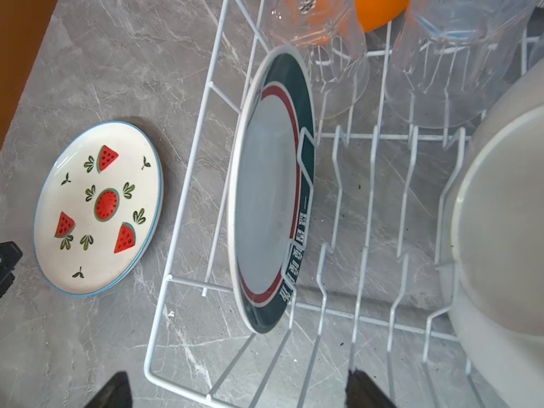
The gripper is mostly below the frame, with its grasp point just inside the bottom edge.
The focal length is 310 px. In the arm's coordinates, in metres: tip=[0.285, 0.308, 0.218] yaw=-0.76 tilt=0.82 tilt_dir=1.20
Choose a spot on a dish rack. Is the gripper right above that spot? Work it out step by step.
Dish rack: pixel (315, 307)
Where the gripper would land: (321, 332)
Error right in the image ≈ -0.003 m
Error up in the image ≈ 0.019 m
Image right, in the arm's axes = (cos(yaw), sin(yaw)) = (cos(-0.76), sin(-0.76)) = (0.725, -0.689)
Image up, in the arm's axes = (-sin(yaw), cos(yaw)) = (0.689, 0.725)
Move = error right × image right + error up × image up = -0.003 × (0.725, -0.689) + 0.019 × (0.689, 0.725) = (0.011, 0.016) m
New position = tip + move = (0.285, 0.308) + (0.011, 0.016) = (0.296, 0.324) m
Length of the move = √(0.011² + 0.016²) = 0.019 m
Lined up (within 0.02 m)? 0.019 < 0.02, so yes
